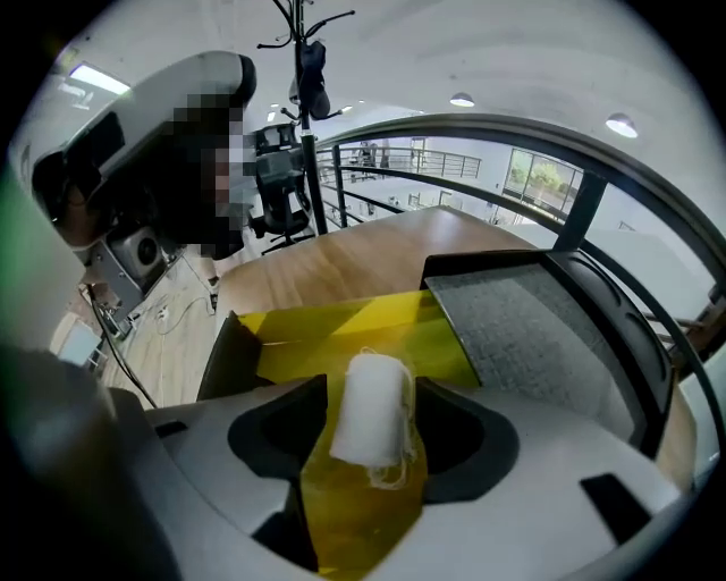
Prompt: What's nearer the camera in this picture, the spot at (336, 141) or the spot at (501, 202)?
Response: The closer one is the spot at (501, 202).

Prompt: Which is nearer to the camera, would you say: the spot at (279, 145) or the spot at (499, 201)?
Response: The spot at (499, 201) is the nearer one.

Prompt: does the camera sit more than 50 inches from the spot at (492, 199)
Reply YES or NO.
Response: NO

Prompt: Please determine how far apart the spot at (336, 141) and the spot at (499, 201) are. Give it in inches.
Response: My estimate is 48.2 inches.

